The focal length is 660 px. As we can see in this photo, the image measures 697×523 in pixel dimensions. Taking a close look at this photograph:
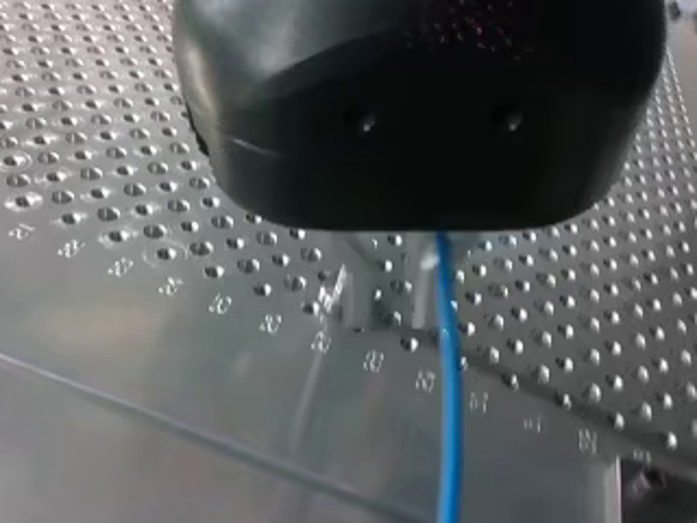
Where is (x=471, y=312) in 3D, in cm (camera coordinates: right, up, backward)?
(5.0, -2.1, -27.0)

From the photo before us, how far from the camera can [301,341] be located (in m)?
0.238

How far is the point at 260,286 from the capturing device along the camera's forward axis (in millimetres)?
255

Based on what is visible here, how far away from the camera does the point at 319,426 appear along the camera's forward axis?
8.33 inches

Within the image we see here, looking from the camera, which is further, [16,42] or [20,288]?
[16,42]

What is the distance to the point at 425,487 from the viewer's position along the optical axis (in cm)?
20.4

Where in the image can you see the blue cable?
(447, 382)

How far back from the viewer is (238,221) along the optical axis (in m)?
0.282

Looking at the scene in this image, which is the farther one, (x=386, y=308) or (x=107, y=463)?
(x=386, y=308)

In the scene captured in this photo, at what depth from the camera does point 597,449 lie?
23.0cm

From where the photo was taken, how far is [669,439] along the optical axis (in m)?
0.243

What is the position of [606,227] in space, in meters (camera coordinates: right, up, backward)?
(0.133, 0.017, -0.344)

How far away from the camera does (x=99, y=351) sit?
215mm

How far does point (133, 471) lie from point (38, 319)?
2.63 inches

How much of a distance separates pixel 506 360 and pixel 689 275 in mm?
133

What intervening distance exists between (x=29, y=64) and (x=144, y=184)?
11.2 cm

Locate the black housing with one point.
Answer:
[421, 107]

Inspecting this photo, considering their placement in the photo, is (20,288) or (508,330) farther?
(508,330)
